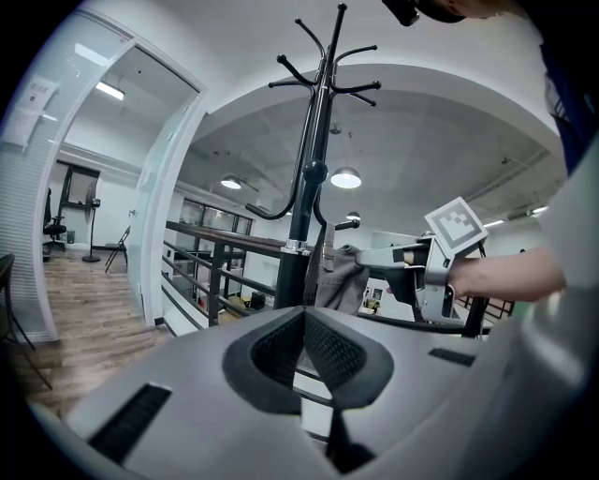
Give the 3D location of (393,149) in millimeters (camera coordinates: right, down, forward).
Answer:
(1970, -1903, 2394)

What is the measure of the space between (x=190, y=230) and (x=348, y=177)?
2194 mm

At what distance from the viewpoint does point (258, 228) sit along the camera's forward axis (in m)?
6.052

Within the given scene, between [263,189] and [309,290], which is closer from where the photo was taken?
[309,290]

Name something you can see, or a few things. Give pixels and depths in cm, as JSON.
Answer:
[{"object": "cap", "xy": [342, 277], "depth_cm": 22.9}]

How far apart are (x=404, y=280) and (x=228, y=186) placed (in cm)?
389.7

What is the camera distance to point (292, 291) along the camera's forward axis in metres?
0.224

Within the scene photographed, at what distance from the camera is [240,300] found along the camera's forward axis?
545.7 cm

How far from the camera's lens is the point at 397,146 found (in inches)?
89.96

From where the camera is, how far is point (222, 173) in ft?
12.895

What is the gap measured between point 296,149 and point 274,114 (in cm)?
104.0

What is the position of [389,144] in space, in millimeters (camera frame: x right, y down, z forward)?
(1820, -1928, 2297)

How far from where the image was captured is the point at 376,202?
4.840 metres

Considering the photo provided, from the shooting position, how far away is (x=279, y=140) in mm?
2775

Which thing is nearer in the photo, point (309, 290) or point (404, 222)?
point (309, 290)

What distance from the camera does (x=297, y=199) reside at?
0.763 ft

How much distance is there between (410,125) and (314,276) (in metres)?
3.157

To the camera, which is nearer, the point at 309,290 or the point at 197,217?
the point at 309,290
